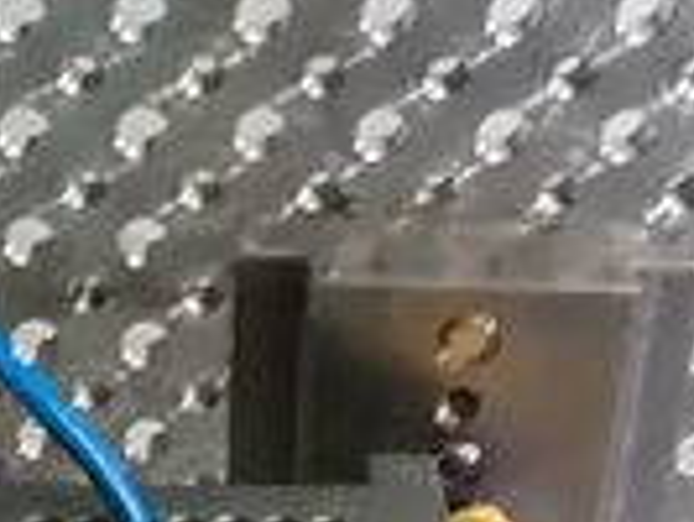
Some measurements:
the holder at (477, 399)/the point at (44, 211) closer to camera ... holder at (477, 399)
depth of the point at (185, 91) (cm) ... 25.9
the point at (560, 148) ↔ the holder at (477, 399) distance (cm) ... 11.8
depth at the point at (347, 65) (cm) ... 25.9
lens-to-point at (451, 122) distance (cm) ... 26.3
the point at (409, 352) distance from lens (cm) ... 15.2
